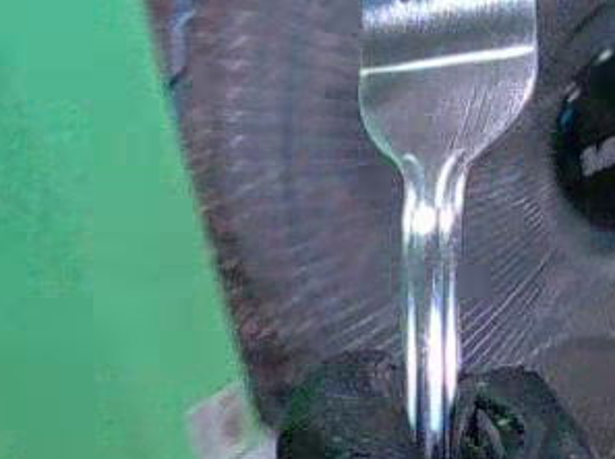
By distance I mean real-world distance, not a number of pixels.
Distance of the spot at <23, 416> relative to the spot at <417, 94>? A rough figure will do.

0.19 m

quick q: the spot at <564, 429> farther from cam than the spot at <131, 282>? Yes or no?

no

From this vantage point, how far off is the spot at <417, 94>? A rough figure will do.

0.12 m

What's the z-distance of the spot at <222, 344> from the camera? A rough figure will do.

0.30 m

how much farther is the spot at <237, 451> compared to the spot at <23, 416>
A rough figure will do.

0.05 m

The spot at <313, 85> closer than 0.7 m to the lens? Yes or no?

yes

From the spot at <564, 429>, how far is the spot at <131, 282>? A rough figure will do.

0.22 m

